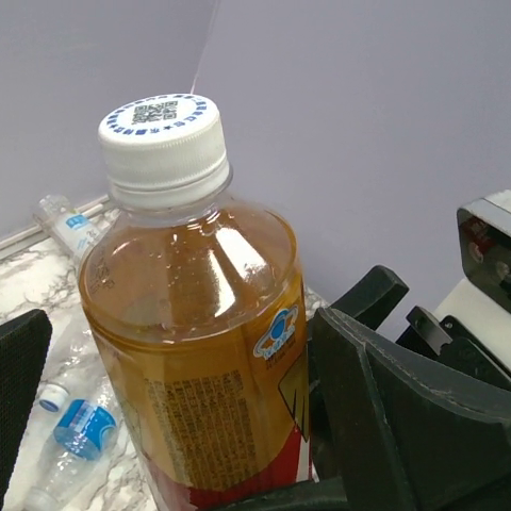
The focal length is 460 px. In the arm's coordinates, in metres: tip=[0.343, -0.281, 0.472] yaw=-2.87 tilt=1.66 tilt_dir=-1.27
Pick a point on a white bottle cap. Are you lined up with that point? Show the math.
White bottle cap: at (162, 132)
Going straight down, the gripper lands at: (179, 318)
Error right in the image ≈ -0.019 m
Error up in the image ≈ 0.001 m
Image right, in the arm's axes = (cos(yaw), sin(yaw)) = (cos(-2.87), sin(-2.87)) = (-0.963, -0.268)
Image up, in the arm's axes = (-sin(yaw), cos(yaw)) = (0.268, -0.963)
Move = error right × image right + error up × image up = -0.019 × (-0.963, -0.268) + 0.001 × (0.268, -0.963) = (0.019, 0.004) m
Target = tip + move = (0.343, -0.281) + (0.019, 0.004) = (0.362, -0.277) m
Distance to move = √(0.019² + 0.004²) = 0.019 m
Lined up (within 0.02 m)? 0.019 < 0.02, so yes
